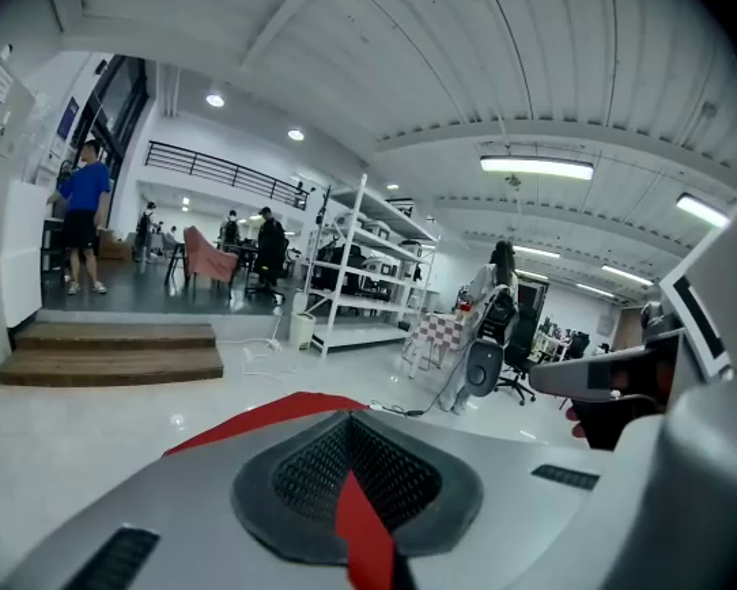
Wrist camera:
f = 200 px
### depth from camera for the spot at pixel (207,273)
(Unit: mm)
2043

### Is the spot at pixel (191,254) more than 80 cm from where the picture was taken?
Yes.

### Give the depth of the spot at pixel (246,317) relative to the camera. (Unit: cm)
189.7

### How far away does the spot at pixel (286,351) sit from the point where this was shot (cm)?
195.5

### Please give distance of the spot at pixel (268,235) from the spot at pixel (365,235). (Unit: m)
1.771

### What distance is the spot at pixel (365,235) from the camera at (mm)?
2097

